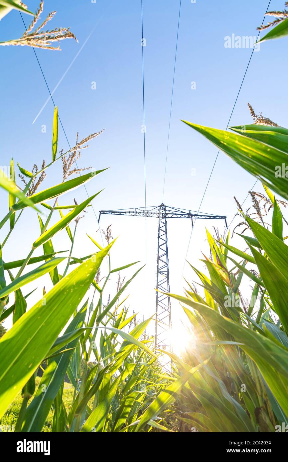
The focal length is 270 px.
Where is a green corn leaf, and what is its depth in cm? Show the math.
Pixel: (53, 376)
Edges: (28, 431), (86, 301)
Apparent span = sqrt((86 - 28)**2 + (431 - 301)**2) = 142 px
Real span ~ 51.8 cm
Depth = focal length * real span / apparent span = 270 * 51.8 / 142 = 98.5 cm
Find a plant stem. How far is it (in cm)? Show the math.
Pixel: (22, 414)
Edges: (17, 431), (26, 396)
Apparent span = sqrt((26 - 17)**2 + (431 - 396)**2) = 36 px
Real span ~ 12.2 cm
Depth = focal length * real span / apparent span = 270 * 12.2 / 36 = 91.5 cm
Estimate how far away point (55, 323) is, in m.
0.665
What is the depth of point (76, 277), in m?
0.707
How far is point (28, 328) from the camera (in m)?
0.663
